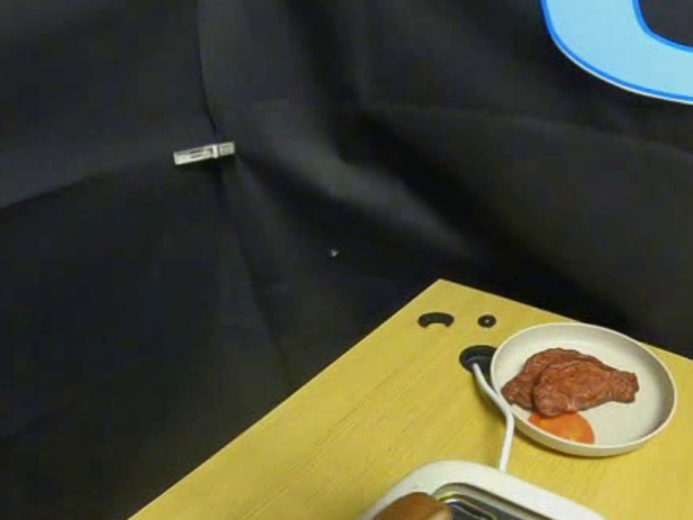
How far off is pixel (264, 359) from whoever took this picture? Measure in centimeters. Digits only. 99.8
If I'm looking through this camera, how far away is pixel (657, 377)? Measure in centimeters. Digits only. 49.1
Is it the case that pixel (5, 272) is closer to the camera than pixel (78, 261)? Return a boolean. True
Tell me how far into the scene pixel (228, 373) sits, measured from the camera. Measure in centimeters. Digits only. 92.8
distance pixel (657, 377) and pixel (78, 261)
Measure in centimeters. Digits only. 77.3
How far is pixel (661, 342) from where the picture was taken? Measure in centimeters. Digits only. 60.1
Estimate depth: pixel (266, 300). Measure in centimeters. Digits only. 96.5
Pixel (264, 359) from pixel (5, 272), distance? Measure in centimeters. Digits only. 55.8
